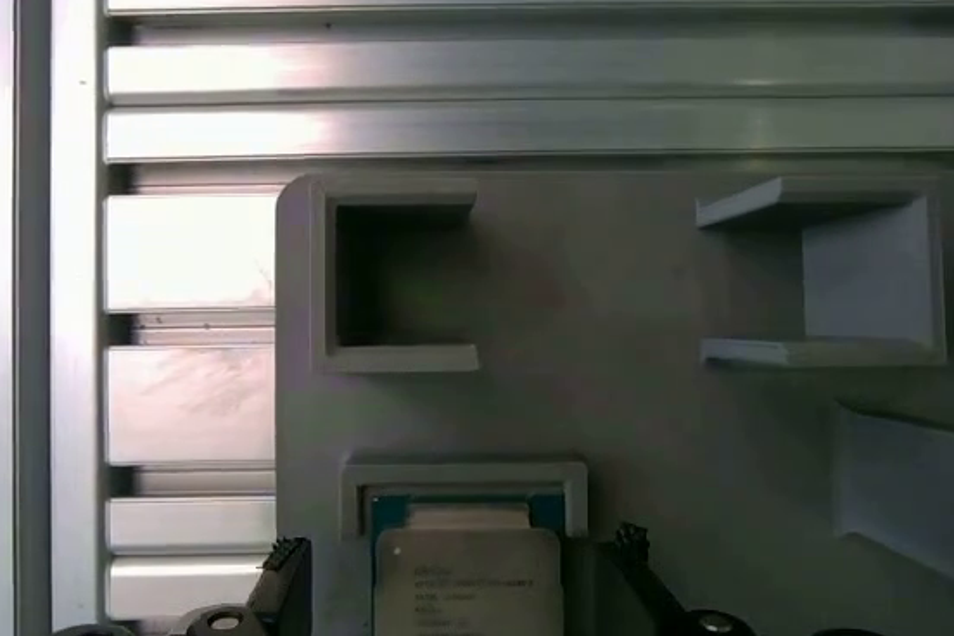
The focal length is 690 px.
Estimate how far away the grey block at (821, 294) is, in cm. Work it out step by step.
Physical size ≈ 3.8 cm
Edges: (819, 178), (823, 366)
Size in the image = sqrt((823 - 819)^2 + (366 - 178)^2) = 188 px
Depth = focal length * physical size / size in the image = 690 * 3.8 / 188 = 13.9 cm
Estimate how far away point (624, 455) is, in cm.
17.3
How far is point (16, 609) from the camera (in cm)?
17.7
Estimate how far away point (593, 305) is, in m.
0.17
